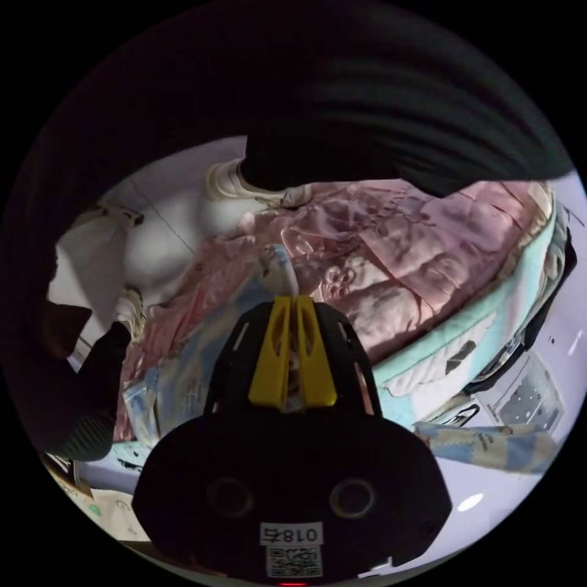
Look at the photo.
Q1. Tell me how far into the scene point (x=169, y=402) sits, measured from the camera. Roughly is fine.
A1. about 20 centimeters

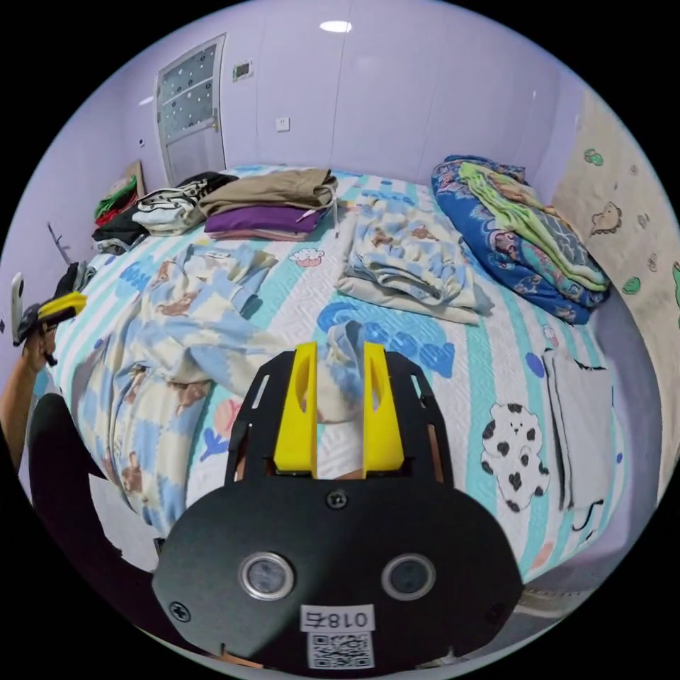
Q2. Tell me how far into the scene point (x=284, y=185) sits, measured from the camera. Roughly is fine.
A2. about 39 centimeters

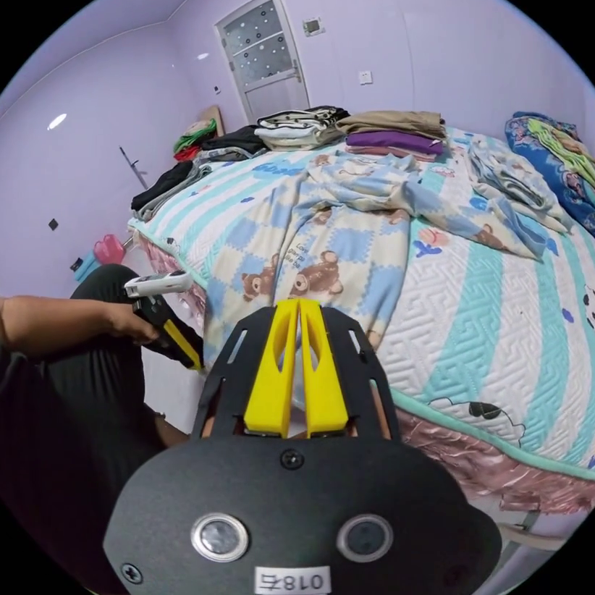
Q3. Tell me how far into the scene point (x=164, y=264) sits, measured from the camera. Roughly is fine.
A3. about 57 centimeters

